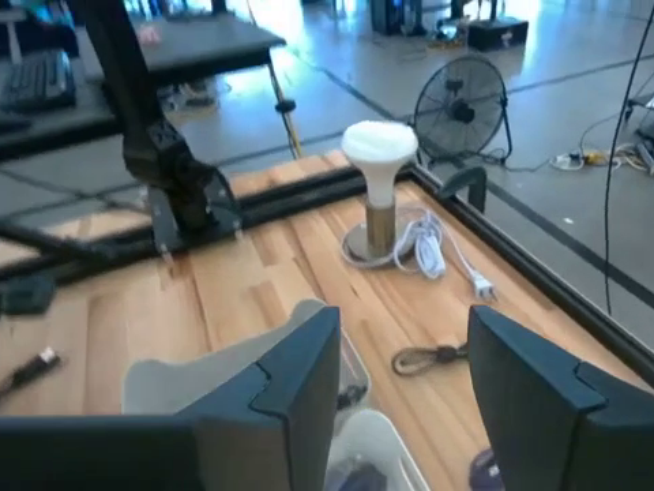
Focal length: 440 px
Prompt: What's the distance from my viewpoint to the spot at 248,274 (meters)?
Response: 0.62m or so.

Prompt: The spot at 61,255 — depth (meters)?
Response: It's roughly 0.63m from the lens.

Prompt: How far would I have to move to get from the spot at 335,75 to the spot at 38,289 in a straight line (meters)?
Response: About 3.90m apart.

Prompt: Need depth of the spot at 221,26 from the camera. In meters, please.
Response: 1.27m from the camera.

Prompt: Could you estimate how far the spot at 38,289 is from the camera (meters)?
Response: 0.45m.

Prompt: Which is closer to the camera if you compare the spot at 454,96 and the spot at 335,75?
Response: Closer: the spot at 454,96

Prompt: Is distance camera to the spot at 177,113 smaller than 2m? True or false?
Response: False

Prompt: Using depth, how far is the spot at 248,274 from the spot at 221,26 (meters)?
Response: Roughly 0.94m.

